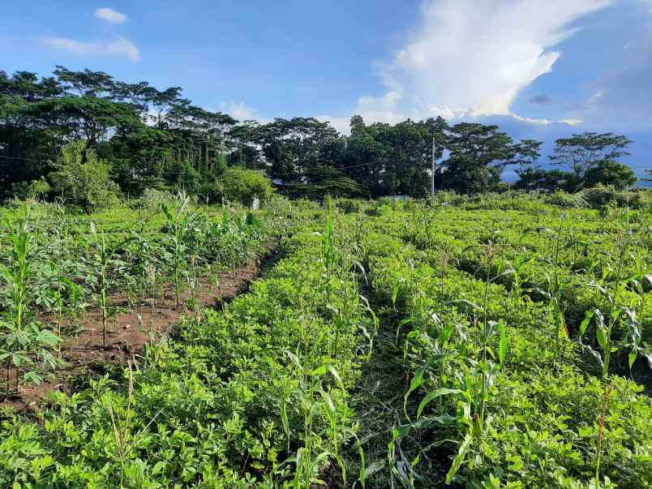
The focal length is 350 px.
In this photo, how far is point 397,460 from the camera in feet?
7.76

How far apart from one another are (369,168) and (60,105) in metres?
36.6

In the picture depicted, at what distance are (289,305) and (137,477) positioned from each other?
8.72 feet

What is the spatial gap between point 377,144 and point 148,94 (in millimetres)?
32159

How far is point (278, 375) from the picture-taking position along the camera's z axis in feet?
8.29

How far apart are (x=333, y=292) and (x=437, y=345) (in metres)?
2.08

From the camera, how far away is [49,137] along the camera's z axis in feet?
125

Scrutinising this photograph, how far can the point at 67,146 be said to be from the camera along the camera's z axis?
89.7 feet

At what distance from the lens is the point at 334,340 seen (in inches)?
136

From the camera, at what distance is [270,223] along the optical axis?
1139cm

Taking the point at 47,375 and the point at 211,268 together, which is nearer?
the point at 47,375

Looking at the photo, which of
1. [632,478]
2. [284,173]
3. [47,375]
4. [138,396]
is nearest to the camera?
[632,478]

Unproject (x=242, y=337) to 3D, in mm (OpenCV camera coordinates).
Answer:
(-784, 879, 3305)

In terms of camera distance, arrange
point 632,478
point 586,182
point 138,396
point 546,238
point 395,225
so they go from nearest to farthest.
point 632,478
point 138,396
point 546,238
point 395,225
point 586,182

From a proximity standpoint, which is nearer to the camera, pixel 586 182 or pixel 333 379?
pixel 333 379

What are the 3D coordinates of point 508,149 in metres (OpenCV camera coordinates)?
(25.74, -13.35, 49.34)

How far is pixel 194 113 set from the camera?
50656 mm

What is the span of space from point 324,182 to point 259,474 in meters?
46.3

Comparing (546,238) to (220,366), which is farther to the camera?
(546,238)

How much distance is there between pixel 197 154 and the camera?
5038 centimetres

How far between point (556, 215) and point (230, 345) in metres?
12.9

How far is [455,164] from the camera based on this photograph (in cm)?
4678

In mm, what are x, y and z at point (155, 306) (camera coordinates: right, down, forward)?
(-2227, 804, 4574)
